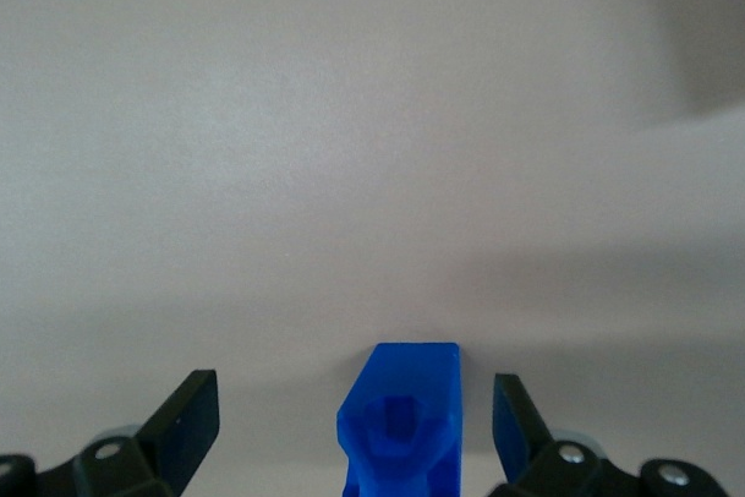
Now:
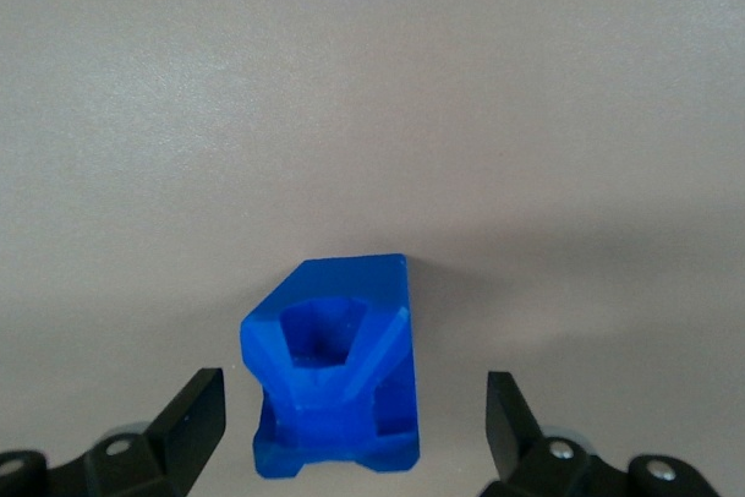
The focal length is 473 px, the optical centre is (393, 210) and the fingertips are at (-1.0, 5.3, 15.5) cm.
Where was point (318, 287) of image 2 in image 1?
[389, 382]
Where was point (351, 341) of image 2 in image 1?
[413, 432]
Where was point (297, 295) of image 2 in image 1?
[375, 390]
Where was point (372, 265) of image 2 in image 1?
[431, 358]
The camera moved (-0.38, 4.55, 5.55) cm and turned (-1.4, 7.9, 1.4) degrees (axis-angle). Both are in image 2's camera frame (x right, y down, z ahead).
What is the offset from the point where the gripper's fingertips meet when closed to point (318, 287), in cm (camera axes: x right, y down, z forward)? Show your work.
Match in image 1: (389, 382)
Lens distortion: small
With the camera's turn undone = (389, 382) rotated by (1.4, -7.9, -1.4) degrees = (328, 372)
Disparity in y = 372 - 287 = 85 px
Pixels from centre = 372 - 210 = 162 px
Depth = (focal length * move down - pixels from centre * move ahead) / disparity = (473 * 4.55 - 162 * 5.55) / 85 = (2152.15 - 899.1) / 85 = 1253.05 / 85 = 14.7 cm
Right of the camera = (x - centre x) * depth / focal length = (318 - 393) * 14.7 / 473 = -2.3 cm
Down from the camera = (y - centre y) * depth / focal length = (287 - 210) * 14.7 / 473 = 2.4 cm
Offset = (right, down, depth) - fingertips = (-2.3, 2.4, 14.7) - (-1.0, 5.3, 15.5) = (-1.3, -2.9, -0.8) cm
Between the fingers? no
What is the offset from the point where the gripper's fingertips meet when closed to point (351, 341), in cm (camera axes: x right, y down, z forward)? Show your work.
Match in image 1: (413, 432)
Lens distortion: small
With the camera's turn undone = (413, 432) rotated by (1.4, -7.9, -1.4) degrees = (353, 419)
Disparity in y = 419 - 341 = 78 px
Pixels from centre = 419 - 210 = 209 px
Depth = (focal length * move down - pixels from centre * move ahead) / disparity = (473 * 4.55 - 209 * 5.55) / 78 = (2152.15 - 1159.95) / 78 = 992.2 / 78 = 12.7 cm
Right of the camera = (x - centre x) * depth / focal length = (351 - 393) * 12.7 / 473 = -1.1 cm
Down from the camera = (y - centre y) * depth / focal length = (341 - 210) * 12.7 / 473 = 3.5 cm
Offset = (right, down, depth) - fingertips = (-1.1, 3.5, 12.7) - (-1.0, 5.3, 15.5) = (-0.1, -1.8, -2.8) cm
Between the fingers? no
